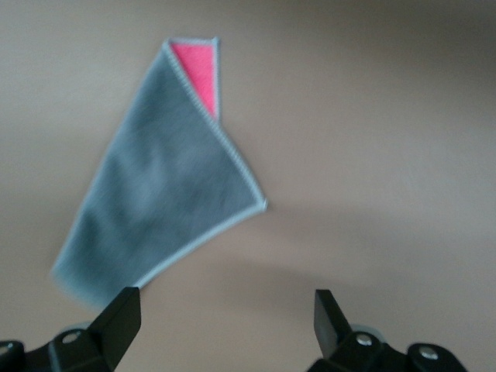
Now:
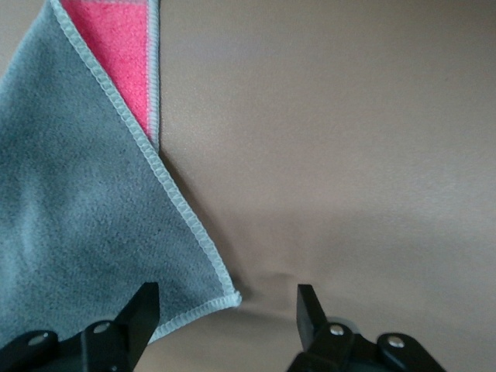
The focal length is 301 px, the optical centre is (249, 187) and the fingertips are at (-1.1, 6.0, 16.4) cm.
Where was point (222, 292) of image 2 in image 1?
[256, 203]
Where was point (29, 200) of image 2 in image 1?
[154, 155]
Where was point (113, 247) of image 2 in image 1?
[200, 180]
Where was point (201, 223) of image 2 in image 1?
[246, 167]
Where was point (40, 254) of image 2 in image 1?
[162, 184]
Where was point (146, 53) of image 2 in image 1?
[212, 75]
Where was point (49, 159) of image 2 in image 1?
[164, 133]
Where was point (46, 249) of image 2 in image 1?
[165, 181]
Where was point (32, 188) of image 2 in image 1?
[156, 149]
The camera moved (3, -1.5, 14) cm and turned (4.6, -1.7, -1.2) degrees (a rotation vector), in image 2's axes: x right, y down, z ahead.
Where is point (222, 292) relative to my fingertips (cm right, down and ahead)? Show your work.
Match in image 1: (256, 203)
Lens distortion: small
Without the rotation = (256, 203) rotated by (-4.6, 1.7, 1.2) degrees = (264, 228)
Disparity in y = 228 - 292 = -64 px
Pixels from centre = 228 - 187 = 41 px
Depth = (focal length * move down - pixels from centre * move ahead) / disparity = (301 * (-1.5) - 41 * 14) / (-64) = (-451.5 - 574) / (-64) = -1025.5 / (-64) = 16.0 cm
Right of the camera = (x - centre x) * depth / focal length = (222 - 249) * 16.0 / 301 = -1.4 cm
Down from the camera = (y - centre y) * depth / focal length = (292 - 187) * 16.0 / 301 = 5.6 cm
From the fingertips = (right, down, depth) - fingertips = (-1.4, 5.6, 16.0) - (-1.1, 6.0, 16.4) = (-0.3, -0.4, -0.4) cm
Between the fingers? yes
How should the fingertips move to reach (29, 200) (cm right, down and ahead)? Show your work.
Match in image 1: (154, 155)
Lens distortion: small
Without the rotation = (154, 155) rotated by (-4.6, 1.7, 1.2) degrees = (165, 178)
Disparity in x = 165 - 29 = 136 px
Pixels from centre = 165 - 249 = -84 px
Depth = (focal length * move right - pixels from centre * move ahead) / disparity = (301 * 3 - (-84) * 14) / 136 = (903 - (-1176)) / 136 = 2079 / 136 = 15.3 cm
Right of the camera ≈ -11.4 cm
Down from the camera ≈ 0.7 cm
From the fingertips = (right, down, depth) - fingertips = (-11.4, 0.7, 15.3) - (-1.1, 6.0, 16.4) = (-10.3, -5.3, -1.1) cm
Between the fingers? no
